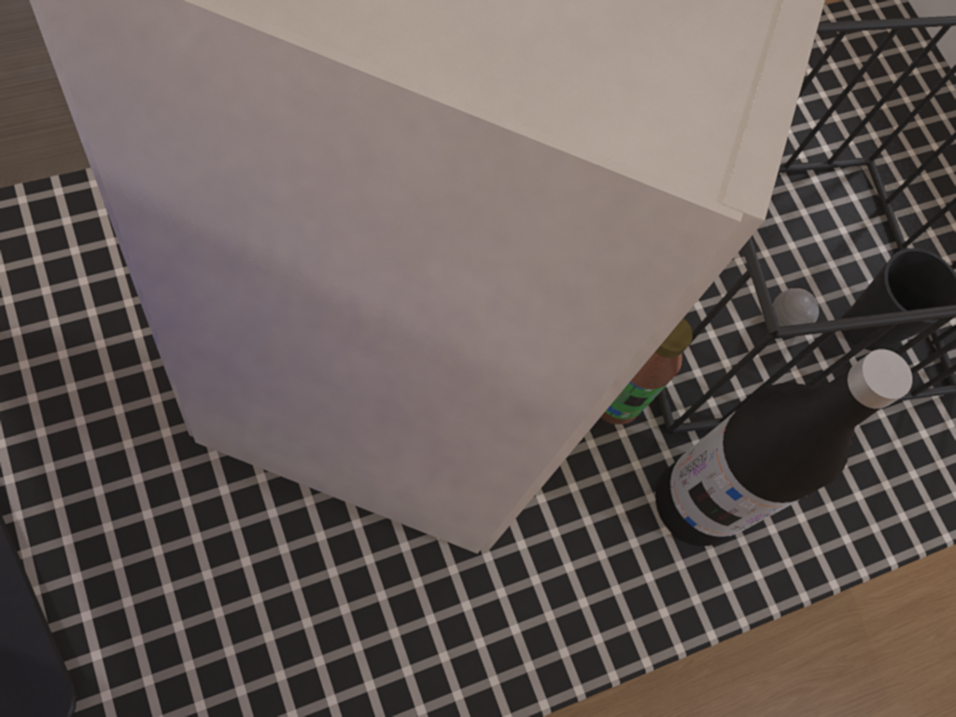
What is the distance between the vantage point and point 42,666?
70.6cm

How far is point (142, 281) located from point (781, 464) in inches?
16.10

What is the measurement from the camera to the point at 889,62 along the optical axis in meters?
1.062

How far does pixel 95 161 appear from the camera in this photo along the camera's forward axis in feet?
1.389

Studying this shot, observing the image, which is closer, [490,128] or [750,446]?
[490,128]

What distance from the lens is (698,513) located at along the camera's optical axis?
76.4 centimetres

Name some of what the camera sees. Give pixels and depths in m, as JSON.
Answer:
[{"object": "bottle", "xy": [774, 451], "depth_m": 0.645}, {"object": "ball", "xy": [795, 307], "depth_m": 0.882}]

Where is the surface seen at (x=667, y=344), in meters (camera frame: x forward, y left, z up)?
(0.725, -0.139, 0.010)

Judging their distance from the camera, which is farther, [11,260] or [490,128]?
[11,260]

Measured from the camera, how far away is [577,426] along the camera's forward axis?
0.495 metres

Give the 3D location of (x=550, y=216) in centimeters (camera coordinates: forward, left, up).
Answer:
(34.1, -2.5, 4.9)

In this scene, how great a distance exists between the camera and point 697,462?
744 mm

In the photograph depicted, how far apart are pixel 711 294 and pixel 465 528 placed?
343 millimetres

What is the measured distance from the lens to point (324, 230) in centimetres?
40.6

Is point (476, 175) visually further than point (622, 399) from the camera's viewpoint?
No

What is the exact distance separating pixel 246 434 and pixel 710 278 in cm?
45.7

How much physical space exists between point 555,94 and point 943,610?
1532 mm

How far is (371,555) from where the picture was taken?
0.781 meters
